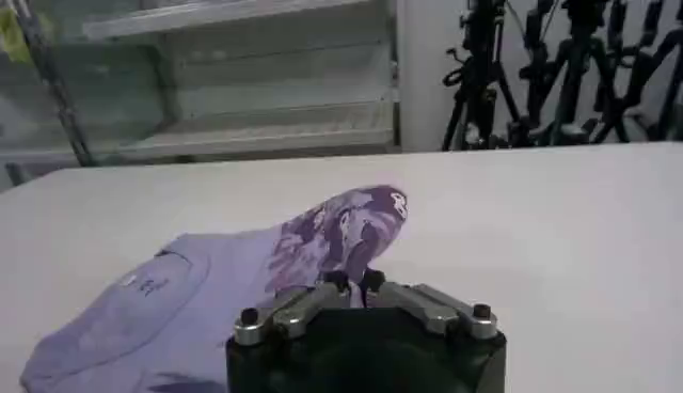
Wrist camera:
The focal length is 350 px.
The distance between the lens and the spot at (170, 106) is 144 cm.
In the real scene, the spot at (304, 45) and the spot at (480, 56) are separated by 63 cm, point to point.
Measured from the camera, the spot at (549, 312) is 27 cm away.
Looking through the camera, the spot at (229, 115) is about 141 cm away.
